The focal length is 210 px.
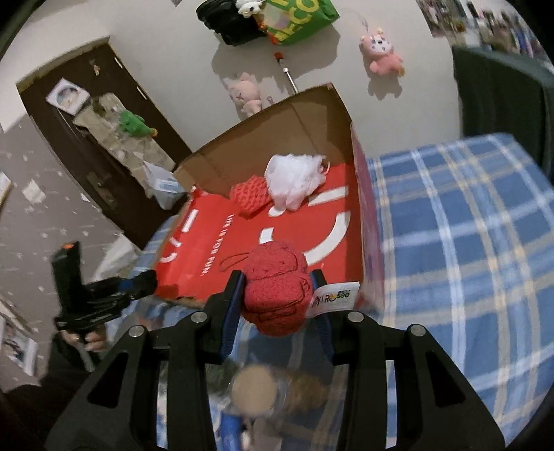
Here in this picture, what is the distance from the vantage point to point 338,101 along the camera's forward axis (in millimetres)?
259

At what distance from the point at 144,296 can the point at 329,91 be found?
391 mm

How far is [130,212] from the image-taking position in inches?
40.74

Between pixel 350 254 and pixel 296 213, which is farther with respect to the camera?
pixel 296 213

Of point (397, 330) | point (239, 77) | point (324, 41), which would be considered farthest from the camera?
point (239, 77)

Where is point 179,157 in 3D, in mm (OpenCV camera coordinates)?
(-699, -466, 1402)

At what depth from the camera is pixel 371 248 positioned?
15.5cm

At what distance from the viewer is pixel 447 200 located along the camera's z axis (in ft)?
0.623

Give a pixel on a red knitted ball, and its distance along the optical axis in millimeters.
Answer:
(250, 195), 351 millimeters

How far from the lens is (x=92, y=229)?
0.785 metres

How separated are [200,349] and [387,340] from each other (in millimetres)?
71

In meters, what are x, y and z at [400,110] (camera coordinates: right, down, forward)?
(0.682, -0.602, 0.903)

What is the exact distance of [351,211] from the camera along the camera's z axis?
266 mm

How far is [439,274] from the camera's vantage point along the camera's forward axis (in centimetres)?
15.1

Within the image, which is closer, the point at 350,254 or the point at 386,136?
the point at 350,254

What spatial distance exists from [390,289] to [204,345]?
174mm

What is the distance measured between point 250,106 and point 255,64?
25.6cm

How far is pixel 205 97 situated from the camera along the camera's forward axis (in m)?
1.149
